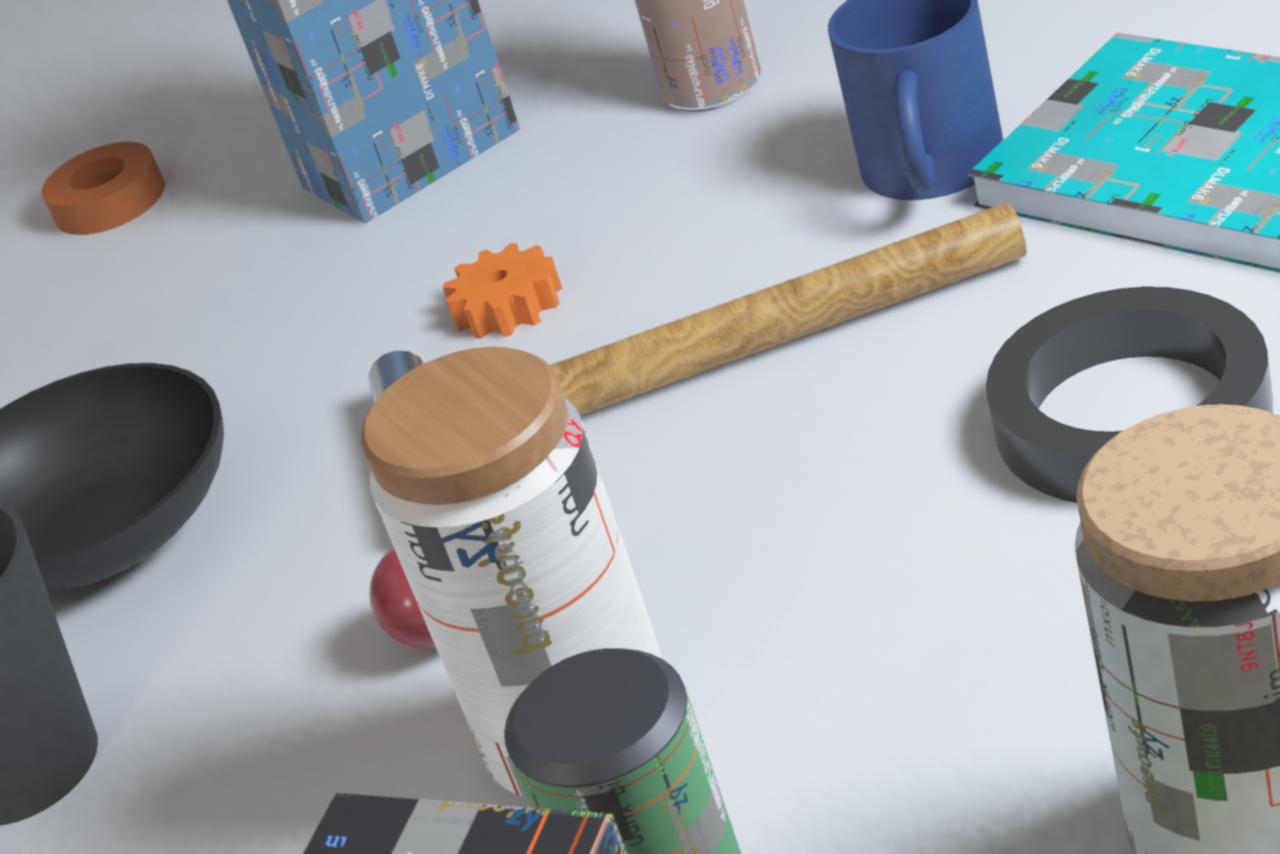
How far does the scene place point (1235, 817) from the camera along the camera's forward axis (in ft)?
2.151

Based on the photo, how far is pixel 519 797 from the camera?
31.77 inches

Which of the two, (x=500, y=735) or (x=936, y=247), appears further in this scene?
(x=936, y=247)

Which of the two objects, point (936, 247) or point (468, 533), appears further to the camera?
point (936, 247)

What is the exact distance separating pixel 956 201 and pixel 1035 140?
0.044 metres

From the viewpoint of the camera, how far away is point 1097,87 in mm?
1050

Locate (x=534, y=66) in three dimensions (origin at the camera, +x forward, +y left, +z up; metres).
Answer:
(1.251, 0.058, 0.198)

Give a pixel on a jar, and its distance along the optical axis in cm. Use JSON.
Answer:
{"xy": [500, 529], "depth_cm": 71.9}

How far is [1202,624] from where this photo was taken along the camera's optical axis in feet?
2.009

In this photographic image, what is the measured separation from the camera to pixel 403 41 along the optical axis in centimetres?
113.5

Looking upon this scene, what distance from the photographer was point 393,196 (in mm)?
1164

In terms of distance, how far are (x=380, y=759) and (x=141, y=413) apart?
267 millimetres

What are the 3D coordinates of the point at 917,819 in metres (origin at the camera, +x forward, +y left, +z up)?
(0.752, -0.092, -0.129)

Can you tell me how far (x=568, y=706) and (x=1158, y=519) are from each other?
170 millimetres

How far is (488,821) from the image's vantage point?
532mm

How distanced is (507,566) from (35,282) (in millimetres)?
561

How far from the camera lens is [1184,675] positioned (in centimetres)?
62.6

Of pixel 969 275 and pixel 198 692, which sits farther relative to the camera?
pixel 969 275
